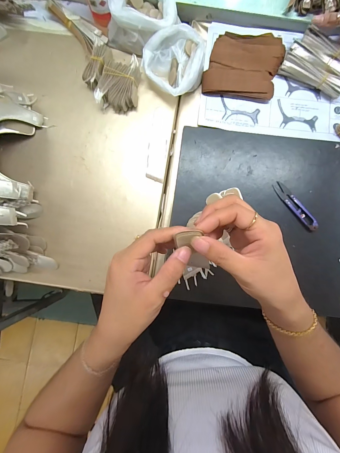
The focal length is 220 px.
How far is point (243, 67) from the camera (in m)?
0.41
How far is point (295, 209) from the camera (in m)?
0.38
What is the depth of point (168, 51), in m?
0.39
